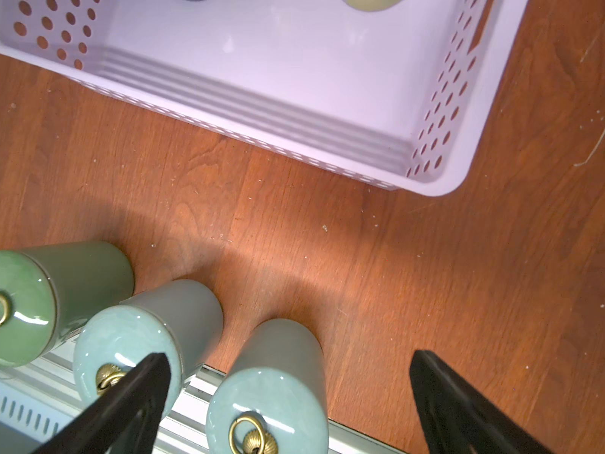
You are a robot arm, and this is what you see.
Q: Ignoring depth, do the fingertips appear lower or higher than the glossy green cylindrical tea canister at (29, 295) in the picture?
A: lower
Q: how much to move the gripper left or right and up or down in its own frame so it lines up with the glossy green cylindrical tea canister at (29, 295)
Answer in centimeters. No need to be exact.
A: 18 centimeters left and 3 centimeters down
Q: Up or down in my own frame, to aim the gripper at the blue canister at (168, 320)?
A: down
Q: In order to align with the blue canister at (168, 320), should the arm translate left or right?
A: left
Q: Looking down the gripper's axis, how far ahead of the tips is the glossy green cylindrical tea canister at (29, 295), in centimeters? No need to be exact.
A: about 7 centimeters
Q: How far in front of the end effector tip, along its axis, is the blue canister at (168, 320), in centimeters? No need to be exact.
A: about 6 centimeters
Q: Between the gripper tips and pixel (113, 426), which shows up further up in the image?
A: the gripper tips
